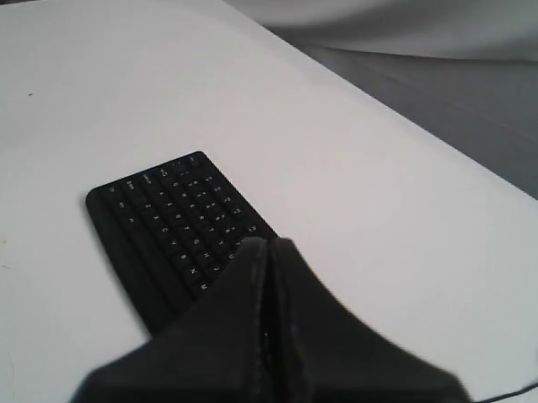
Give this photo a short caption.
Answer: Black keyboard on a white table
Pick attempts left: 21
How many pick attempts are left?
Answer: There are 21 pick attempts left.
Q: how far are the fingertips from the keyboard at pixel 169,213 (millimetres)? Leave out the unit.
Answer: 343
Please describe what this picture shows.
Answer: A black keyboard lies on a white surface, partly hidden by a dark gripper at the bottom, with a thin dark cable at the lower right and a grey area at the upper right.
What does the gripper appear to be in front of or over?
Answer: A black keyboard
